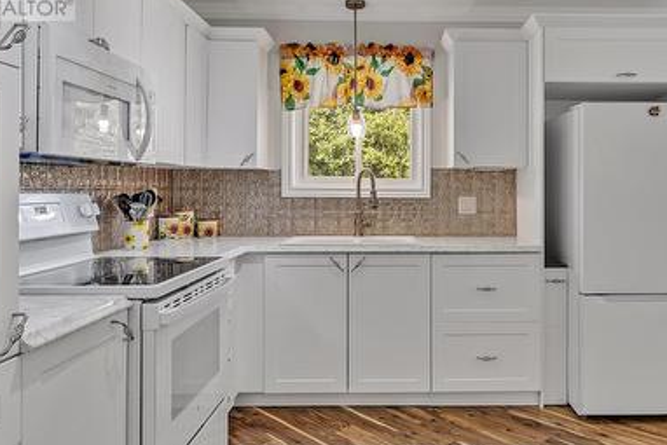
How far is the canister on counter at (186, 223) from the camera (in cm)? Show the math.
Edge pixels: (185, 210), (185, 237)
Actual size ≈ 16.0 cm
Size in pixels = 237 - 210 = 27 px
Focal length ≈ 590 px
Depth = focal length × actual size / size in pixels = 590 × 16.0 / 27 = 349.6 cm
